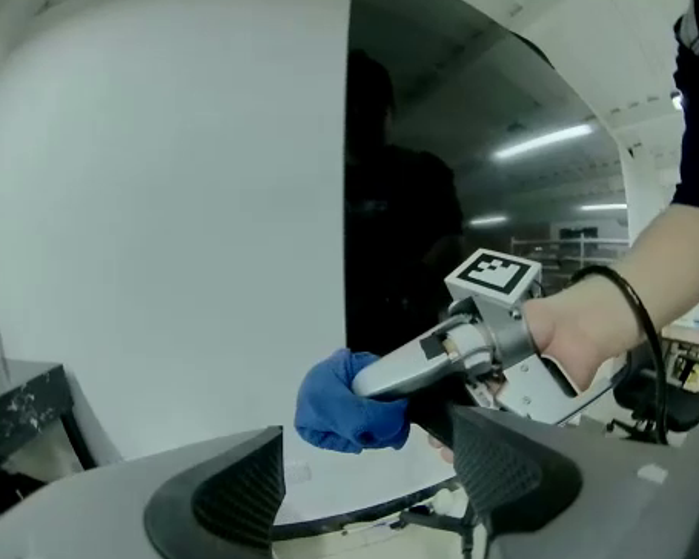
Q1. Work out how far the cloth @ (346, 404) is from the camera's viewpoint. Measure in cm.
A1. about 14.8 centimeters

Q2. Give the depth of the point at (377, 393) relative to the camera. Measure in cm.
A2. about 15.3 centimeters

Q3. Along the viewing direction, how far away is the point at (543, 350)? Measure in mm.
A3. about 144 millimeters

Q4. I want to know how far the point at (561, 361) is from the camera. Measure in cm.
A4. about 13.3 centimeters

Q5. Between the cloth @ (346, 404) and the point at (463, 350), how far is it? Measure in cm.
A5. about 9.4 centimeters

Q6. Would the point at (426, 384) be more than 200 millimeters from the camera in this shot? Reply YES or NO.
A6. NO

